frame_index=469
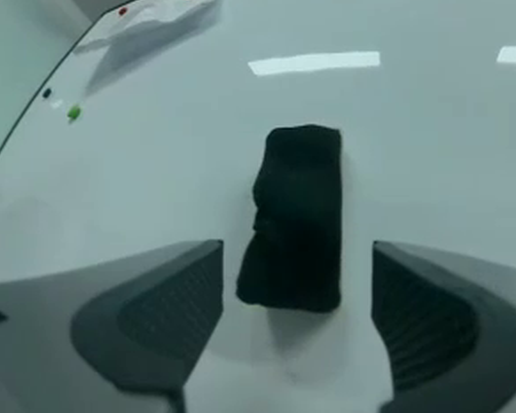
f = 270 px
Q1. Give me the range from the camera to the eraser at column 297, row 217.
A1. 140 mm

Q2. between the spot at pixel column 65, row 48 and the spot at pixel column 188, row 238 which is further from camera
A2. The spot at pixel column 65, row 48

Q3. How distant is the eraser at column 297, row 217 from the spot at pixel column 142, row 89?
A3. 308 mm

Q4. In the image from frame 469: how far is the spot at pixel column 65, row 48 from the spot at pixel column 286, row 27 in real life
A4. 2066 mm

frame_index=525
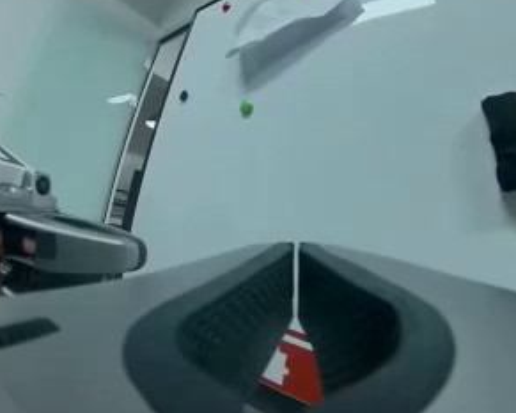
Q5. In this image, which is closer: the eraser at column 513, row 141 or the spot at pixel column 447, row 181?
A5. The eraser at column 513, row 141

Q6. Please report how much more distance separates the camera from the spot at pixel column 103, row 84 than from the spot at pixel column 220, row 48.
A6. 1033 mm

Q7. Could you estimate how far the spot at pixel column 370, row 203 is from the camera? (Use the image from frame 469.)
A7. 166 mm

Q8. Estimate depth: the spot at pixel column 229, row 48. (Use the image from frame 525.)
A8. 575 mm

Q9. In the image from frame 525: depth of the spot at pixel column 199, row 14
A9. 718 mm

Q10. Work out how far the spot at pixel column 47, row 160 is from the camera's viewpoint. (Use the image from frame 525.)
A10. 1471 mm

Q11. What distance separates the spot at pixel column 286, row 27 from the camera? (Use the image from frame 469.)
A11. 264 mm

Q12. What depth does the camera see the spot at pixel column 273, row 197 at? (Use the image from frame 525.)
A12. 426 mm

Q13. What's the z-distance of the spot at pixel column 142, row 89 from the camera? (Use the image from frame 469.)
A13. 333 mm

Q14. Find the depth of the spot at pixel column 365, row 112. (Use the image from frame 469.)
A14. 187 mm

